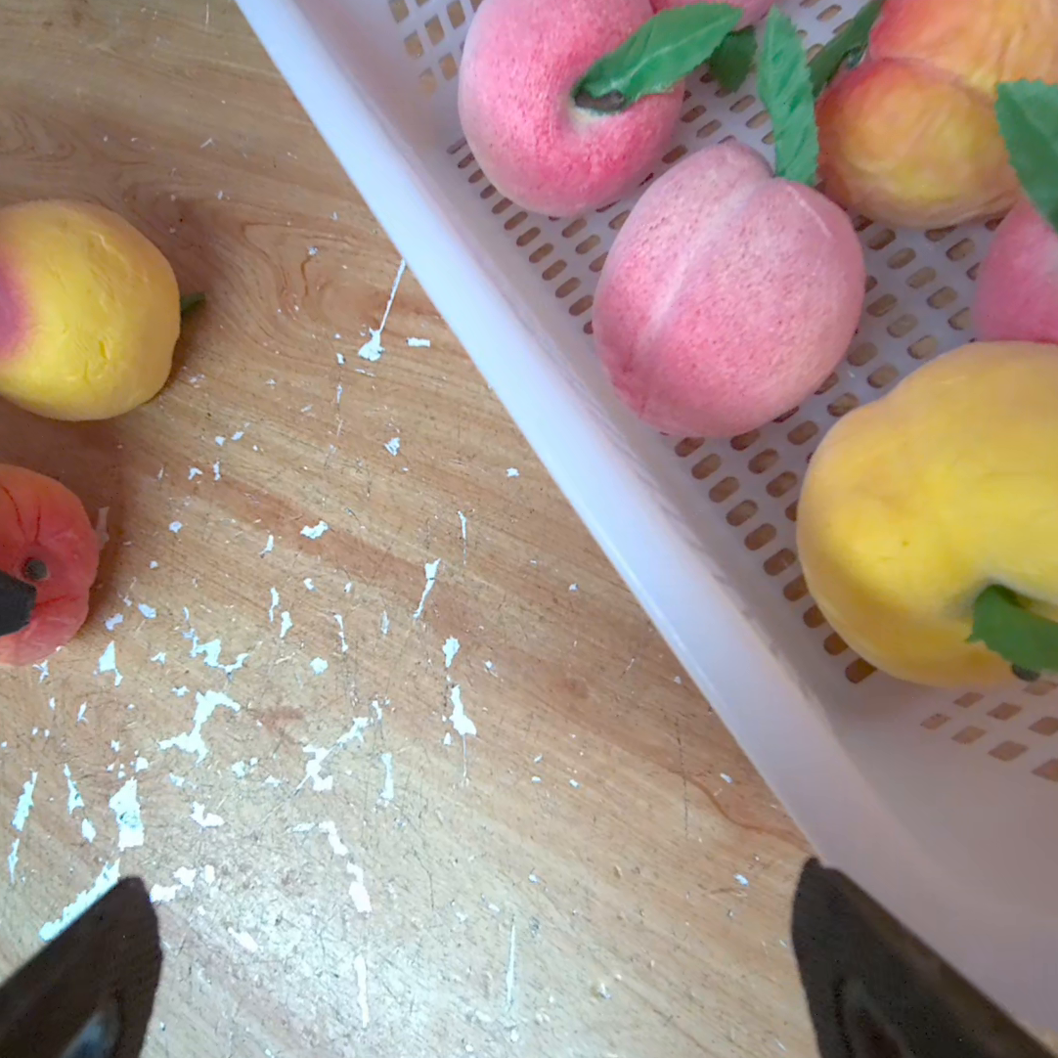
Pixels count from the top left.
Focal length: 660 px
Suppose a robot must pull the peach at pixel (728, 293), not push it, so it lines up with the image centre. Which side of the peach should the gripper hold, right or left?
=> Left.
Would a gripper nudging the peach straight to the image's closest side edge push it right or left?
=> Right.
